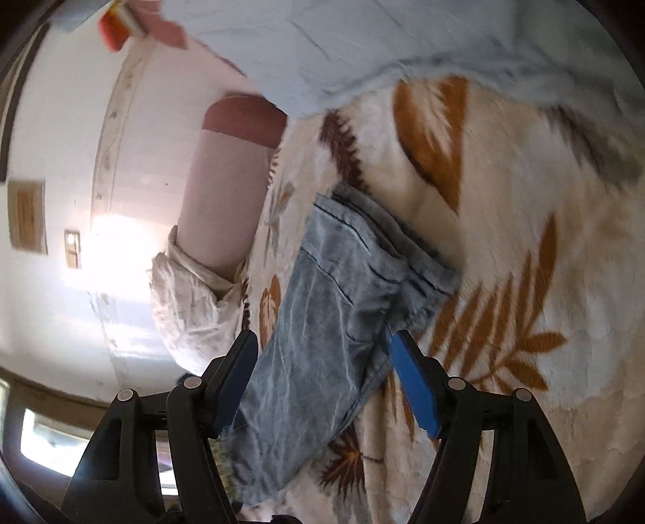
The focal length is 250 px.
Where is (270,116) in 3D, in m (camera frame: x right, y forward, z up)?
(-0.114, 0.476, 0.346)

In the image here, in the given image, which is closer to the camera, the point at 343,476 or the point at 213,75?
the point at 343,476

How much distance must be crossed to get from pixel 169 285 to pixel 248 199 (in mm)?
350

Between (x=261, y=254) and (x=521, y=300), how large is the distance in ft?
1.505

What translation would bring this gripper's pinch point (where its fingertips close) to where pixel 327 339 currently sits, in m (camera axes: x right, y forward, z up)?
(0.005, 0.102, -0.031)

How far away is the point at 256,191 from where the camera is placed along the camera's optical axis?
0.548 meters

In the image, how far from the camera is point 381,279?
0.150m

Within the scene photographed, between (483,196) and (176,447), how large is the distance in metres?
0.185

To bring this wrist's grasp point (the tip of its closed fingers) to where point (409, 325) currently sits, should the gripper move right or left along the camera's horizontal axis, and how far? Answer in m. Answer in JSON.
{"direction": "right", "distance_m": 0.060}

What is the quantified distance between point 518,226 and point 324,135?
0.295 m

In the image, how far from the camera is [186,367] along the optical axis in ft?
2.378

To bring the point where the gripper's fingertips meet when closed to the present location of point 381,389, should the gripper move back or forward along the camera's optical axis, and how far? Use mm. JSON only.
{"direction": "forward", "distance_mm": 46}

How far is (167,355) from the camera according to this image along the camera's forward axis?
3.573ft

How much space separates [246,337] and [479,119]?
0.192 m

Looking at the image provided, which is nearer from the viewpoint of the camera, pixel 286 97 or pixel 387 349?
pixel 387 349

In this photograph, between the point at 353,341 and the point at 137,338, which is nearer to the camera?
the point at 353,341

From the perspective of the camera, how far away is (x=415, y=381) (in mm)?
90

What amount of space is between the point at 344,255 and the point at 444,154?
123 mm

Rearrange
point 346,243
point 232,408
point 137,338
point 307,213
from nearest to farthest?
point 232,408 → point 346,243 → point 307,213 → point 137,338

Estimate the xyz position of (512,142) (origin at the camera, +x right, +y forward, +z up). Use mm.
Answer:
(116, 101, 77)

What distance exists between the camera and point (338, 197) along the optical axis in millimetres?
252

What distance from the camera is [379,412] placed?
0.559ft

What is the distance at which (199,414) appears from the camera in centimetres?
6.5

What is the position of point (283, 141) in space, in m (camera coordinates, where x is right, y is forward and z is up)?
(-0.078, 0.470, 0.269)

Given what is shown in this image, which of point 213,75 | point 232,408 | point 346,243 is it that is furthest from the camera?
point 213,75

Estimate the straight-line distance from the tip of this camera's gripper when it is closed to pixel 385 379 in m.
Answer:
0.083

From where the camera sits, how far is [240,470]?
346mm
